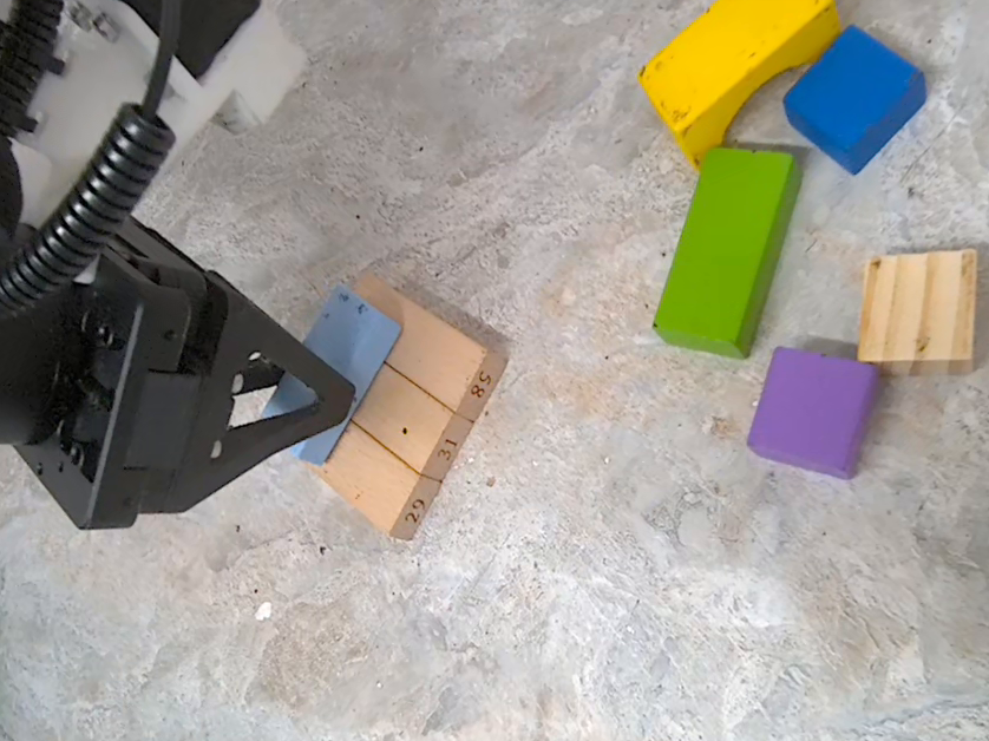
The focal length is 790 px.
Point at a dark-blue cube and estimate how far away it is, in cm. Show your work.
Position in the image: (855, 96)
Endpoints: (817, 62), (894, 134)
Span in the image = √((894 − 817)² + (134 − 62)²) = 105 px
Physical span ≈ 3.2 cm
Distance = focal length × physical span / span in the image = 790 × 3.2 / 105 = 24.1 cm
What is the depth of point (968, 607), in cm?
21.6
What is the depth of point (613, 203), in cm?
29.3
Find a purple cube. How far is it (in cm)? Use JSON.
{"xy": [813, 411], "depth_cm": 23.0}
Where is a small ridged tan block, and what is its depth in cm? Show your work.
Position in the image: (917, 305)
Endpoints: (914, 366), (921, 252)
Span in the image = √((921 − 914)² + (366 − 252)²) = 114 px
Physical span ≈ 3.1 cm
Distance = focal length × physical span / span in the image = 790 × 3.1 / 114 = 21.5 cm
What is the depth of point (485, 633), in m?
0.28
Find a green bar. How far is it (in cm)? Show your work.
Position in the image: (728, 251)
Endpoints: (699, 350), (757, 150)
Span in the image = √((757 − 699)² + (350 − 150)²) = 208 px
Physical span ≈ 6.3 cm
Distance = focal length × physical span / span in the image = 790 × 6.3 / 208 = 23.9 cm
